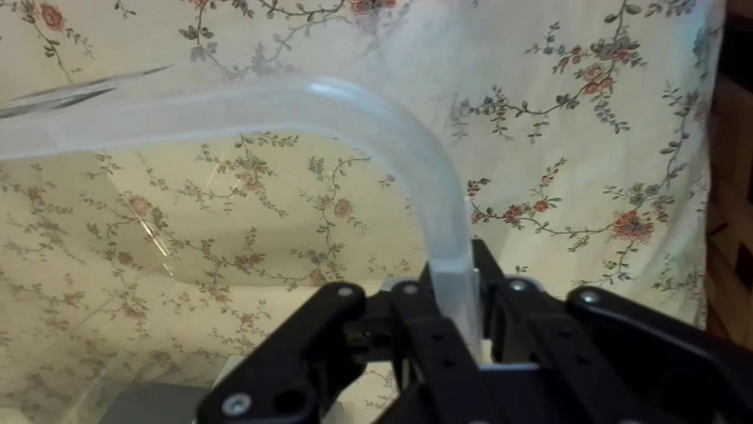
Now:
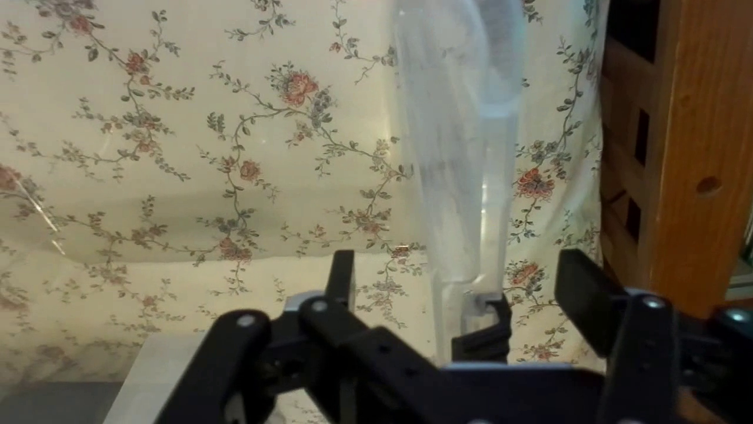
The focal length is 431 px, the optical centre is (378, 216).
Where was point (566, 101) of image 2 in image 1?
[670, 144]
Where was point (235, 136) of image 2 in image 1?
[332, 177]
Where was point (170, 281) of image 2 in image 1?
[265, 302]
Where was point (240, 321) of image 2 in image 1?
on the gripper
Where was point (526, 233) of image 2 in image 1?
[620, 275]
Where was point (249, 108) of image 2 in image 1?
[347, 152]
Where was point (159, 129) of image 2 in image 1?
[264, 171]
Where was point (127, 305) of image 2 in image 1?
[227, 321]
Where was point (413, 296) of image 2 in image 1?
hidden
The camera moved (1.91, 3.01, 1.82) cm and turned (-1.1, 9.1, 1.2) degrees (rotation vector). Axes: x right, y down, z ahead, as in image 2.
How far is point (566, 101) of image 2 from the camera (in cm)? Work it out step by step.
Same point in image 1: (670, 144)
Lens distortion: small
Without the rotation = (670, 144) rotated by (1.1, -9.1, -1.2) degrees = (578, 137)
Shift in y = 137 - 101 = 36 px
Pixels from centre = 137 - 216 = -79 px
Depth = (focal length * move down - pixels from centre * move ahead) / shift = (431 * 3.01 - (-79) * 1.82) / 36 = (1297.31 - (-143.78)) / 36 = 1441.09 / 36 = 40.0 cm
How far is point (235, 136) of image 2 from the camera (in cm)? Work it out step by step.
Same point in image 1: (332, 177)
Lens distortion: small
Without the rotation = (332, 177) rotated by (1.1, -9.1, -1.2) degrees = (260, 169)
Shift in y = 169 - 136 = 33 px
Pixels from centre = 169 - 216 = -47 px
Depth = (focal length * move down - pixels from centre * move ahead) / shift = (431 * 3.01 - (-47) * 1.82) / 33 = (1297.31 - (-85.54)) / 33 = 1382.85 / 33 = 41.9 cm
